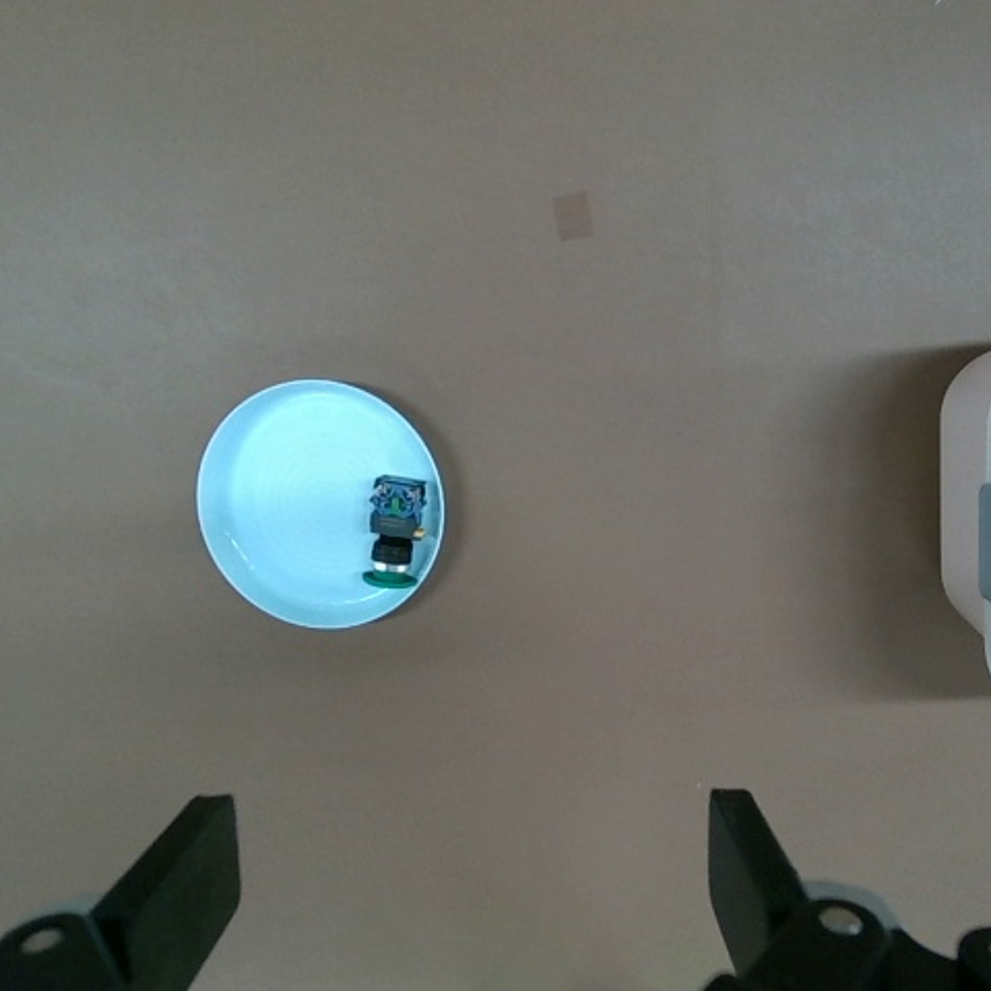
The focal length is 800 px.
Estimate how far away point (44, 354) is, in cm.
60.1
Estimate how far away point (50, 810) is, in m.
0.67
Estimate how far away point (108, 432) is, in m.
0.61
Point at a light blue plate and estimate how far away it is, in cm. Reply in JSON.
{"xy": [296, 459], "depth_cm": 59.7}
